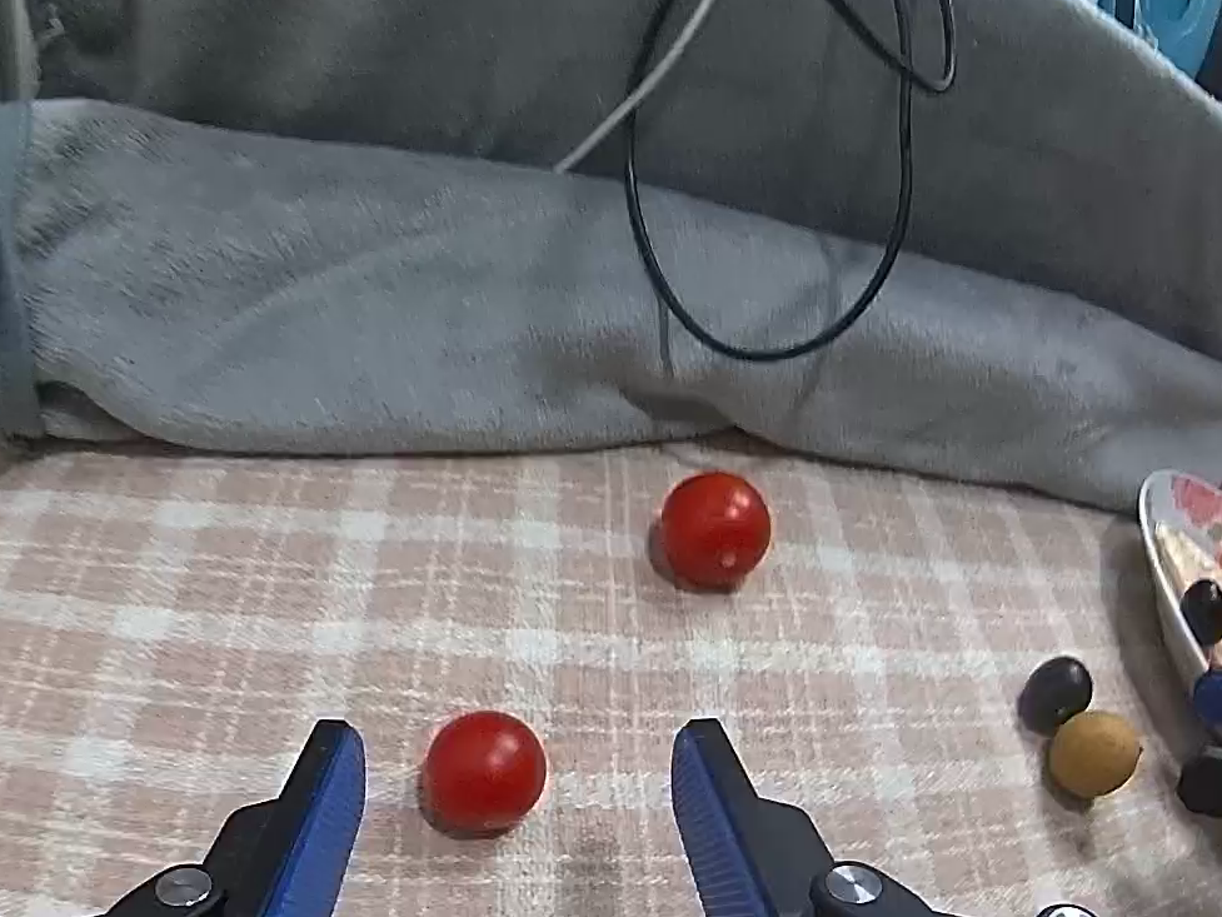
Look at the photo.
how wide would u say the small red tomato at (711, 518) is
(in centimeters) Leave out the unit.

3.2

